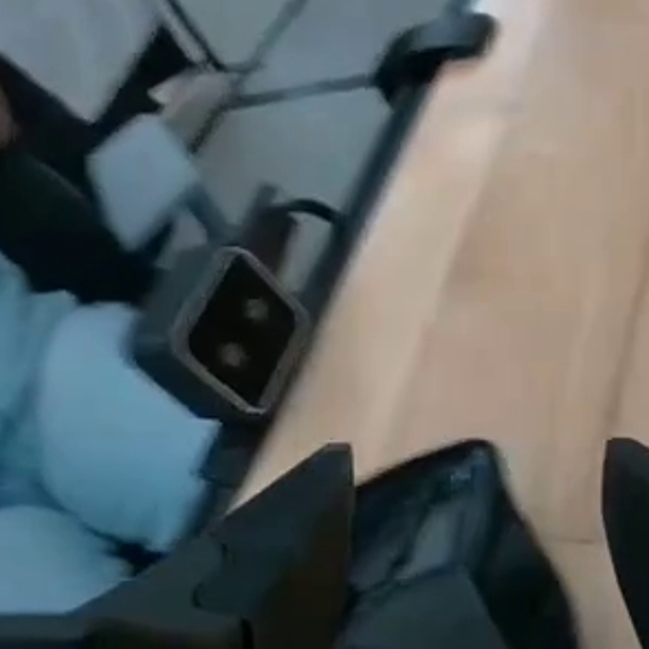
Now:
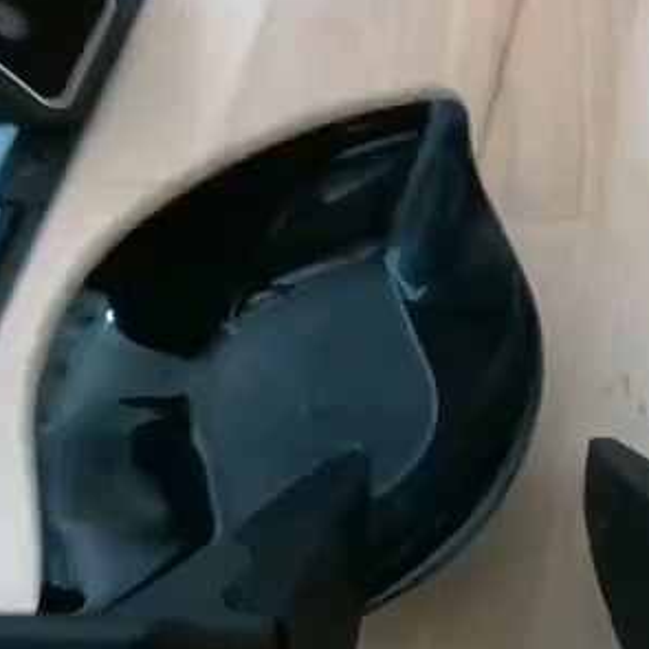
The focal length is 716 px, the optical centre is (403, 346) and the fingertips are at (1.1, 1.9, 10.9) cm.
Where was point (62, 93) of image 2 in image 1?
[260, 402]
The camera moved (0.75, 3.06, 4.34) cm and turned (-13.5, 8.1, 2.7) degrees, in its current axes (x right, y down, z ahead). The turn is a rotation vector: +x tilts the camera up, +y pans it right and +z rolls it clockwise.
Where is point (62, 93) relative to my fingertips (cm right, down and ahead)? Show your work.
In image 1: (260, 402)
Lens distortion: small
Corrected for the turn = (260, 402) rotated by (13.5, -8.1, -2.7) degrees = (148, 240)
Disparity in y = 240 - 93 = 147 px
Pixels from centre = 240 - 346 = -106 px
Depth = (focal length * move down - pixels from centre * move ahead) / disparity = (716 * 3.06 - (-106) * 4.34) / 147 = (2190.96 - (-460.04)) / 147 = 2651 / 147 = 18.0 cm
Right of the camera = (x - centre x) * depth / focal length = (62 - 403) * 18.0 / 716 = -8.6 cm
Down from the camera = (y - centre y) * depth / focal length = (93 - 346) * 18.0 / 716 = -6.4 cm
Offset = (right, down, depth) - fingertips = (-8.6, -6.4, 18.0) - (1.1, 1.9, 10.9) = (-9.7, -8.3, 7.1) cm
Between the fingers? no
